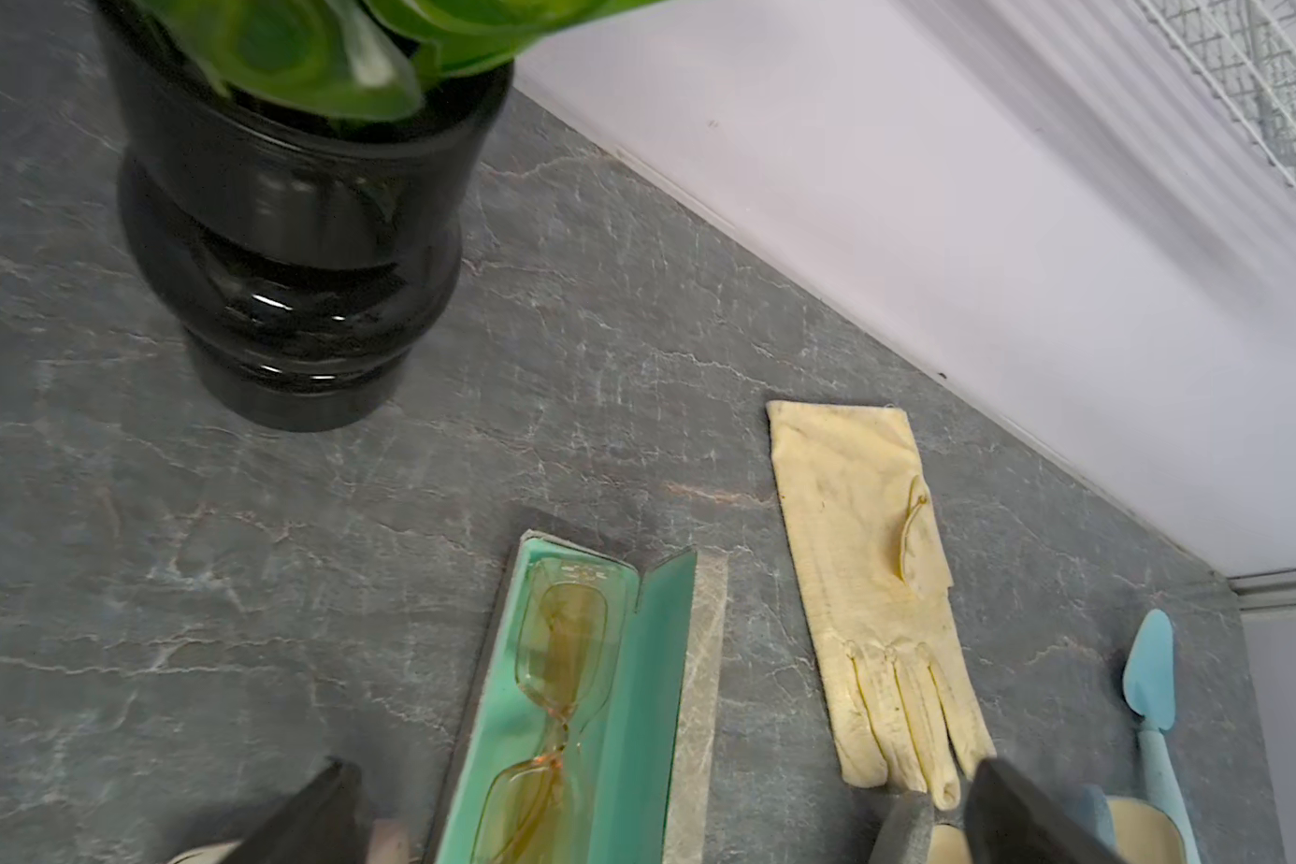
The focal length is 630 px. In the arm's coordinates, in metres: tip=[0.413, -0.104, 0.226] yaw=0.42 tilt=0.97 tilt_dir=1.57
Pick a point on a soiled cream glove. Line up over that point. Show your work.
Soiled cream glove: pixel (866, 547)
Going straight down, the gripper lands at: (394, 745)
Gap right in the picture ≈ 0.286 m
Gap up in the picture ≈ 0.108 m
Picture right, in the arm's axes = (cos(yaw), sin(yaw)) = (cos(0.42), sin(0.42)) = (0.913, 0.408)
Picture up, in the arm's axes = (-sin(yaw), cos(yaw)) = (-0.408, 0.913)
Move = gap right × picture right + gap up × picture up = 0.286 × (0.913, 0.408) + 0.108 × (-0.408, 0.913) = (0.217, 0.215) m
Target = tip + move = (0.413, -0.104) + (0.217, 0.215) = (0.630, 0.111) m
Distance to move = √(0.217² + 0.215²) = 0.305 m
Lined up before moving (within 0.02 m)? 0.305 ≥ 0.02, so no
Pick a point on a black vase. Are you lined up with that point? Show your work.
Black vase: pixel (293, 235)
Going straight down, the gripper lands at: (394, 745)
Gap right in the picture ≈ -0.066 m
Gap up in the picture ≈ 0.118 m
Picture right, in the arm's axes = (cos(yaw), sin(yaw)) = (cos(0.42), sin(0.42)) = (0.913, 0.408)
Picture up, in the arm's axes = (-sin(yaw), cos(yaw)) = (-0.408, 0.913)
Move = gap right × picture right + gap up × picture up = -0.066 × (0.913, 0.408) + 0.118 × (-0.408, 0.913) = (-0.108, 0.081) m
Target = tip + move = (0.413, -0.104) + (-0.108, 0.081) = (0.305, -0.023) m
Distance to move = √((-0.108)² + 0.081²) = 0.135 m
Lined up (within 0.02 m)? 0.135 ≥ 0.02, so no
